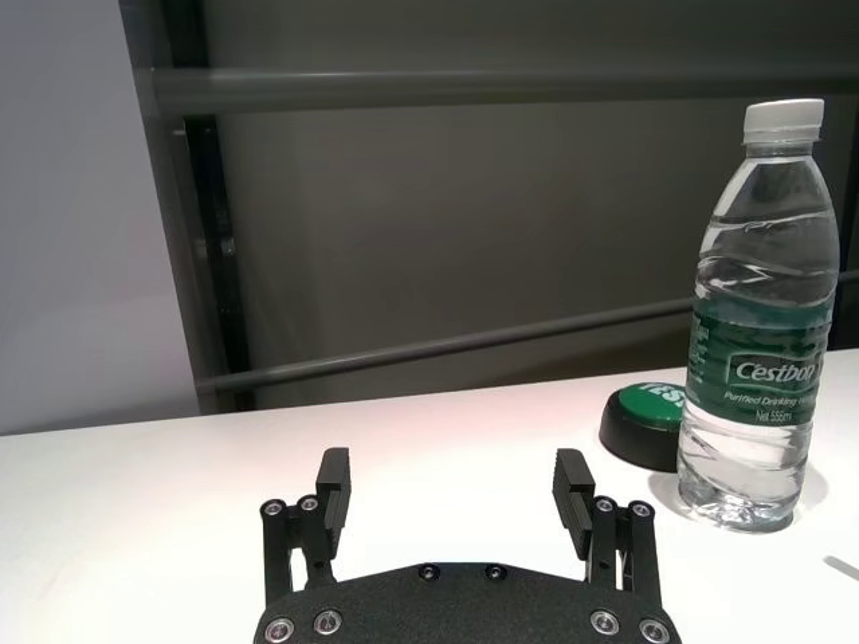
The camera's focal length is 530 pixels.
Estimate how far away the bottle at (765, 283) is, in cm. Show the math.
Real size ≈ 21.6 cm
Edge pixels: (728, 527), (793, 101)
Size in the image = √((793 − 728)² + (527 − 101)²) = 431 px
Distance = focal length × real size ÷ size in the image = 530 × 21.6 ÷ 431 = 26.6 cm
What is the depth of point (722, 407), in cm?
26.9
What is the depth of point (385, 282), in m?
0.893
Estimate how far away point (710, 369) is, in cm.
26.9
